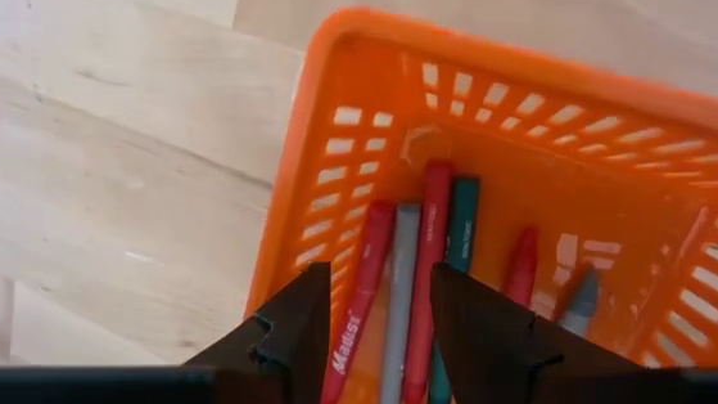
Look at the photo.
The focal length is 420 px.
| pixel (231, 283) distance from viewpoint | 0.16 m |
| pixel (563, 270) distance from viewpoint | 0.13 m |
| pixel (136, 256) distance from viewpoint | 0.17 m |
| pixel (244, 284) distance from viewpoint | 0.16 m |
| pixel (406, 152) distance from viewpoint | 0.13 m |
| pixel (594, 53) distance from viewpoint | 0.12 m |
